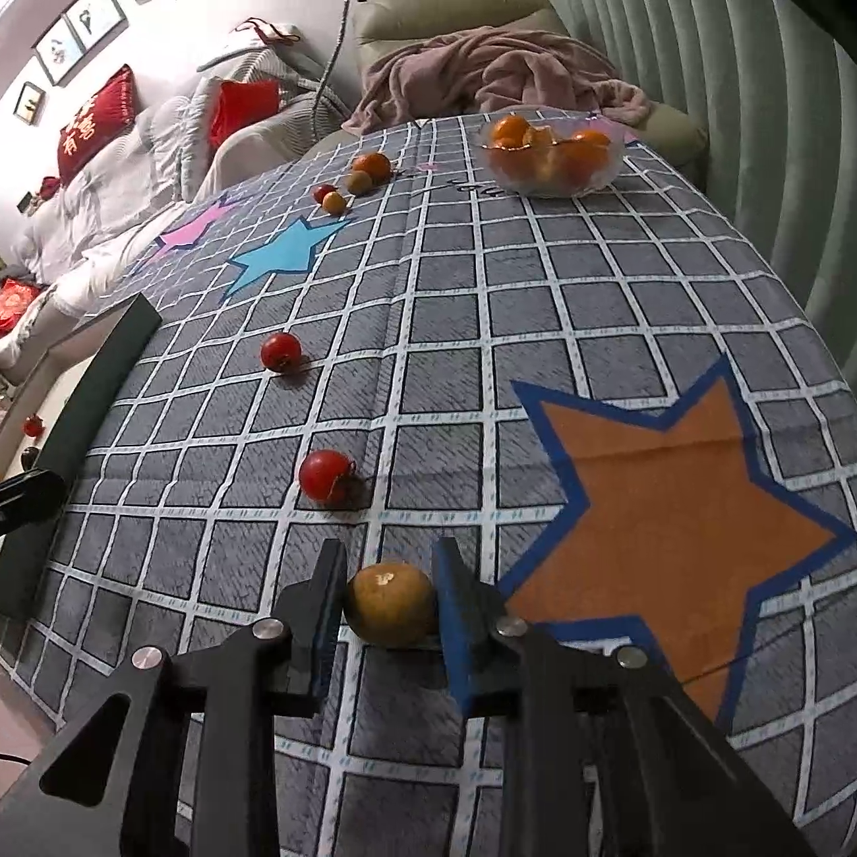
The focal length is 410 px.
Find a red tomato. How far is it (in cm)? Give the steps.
Pixel: (325, 468)
Edge pixels: (314, 500), (335, 450)
Span in the image = √((335 - 314)² + (500 - 450)²) = 54 px
True span ≈ 2.0 cm
Depth = focal length · true span / span in the image = 410 · 2.0 / 54 = 15.2 cm
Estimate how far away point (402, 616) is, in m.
0.10
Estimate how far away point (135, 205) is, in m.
1.41
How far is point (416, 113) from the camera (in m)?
0.70
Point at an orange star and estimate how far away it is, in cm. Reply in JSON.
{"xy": [669, 542], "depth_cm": 10.6}
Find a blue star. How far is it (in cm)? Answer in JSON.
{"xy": [292, 251], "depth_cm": 30.5}
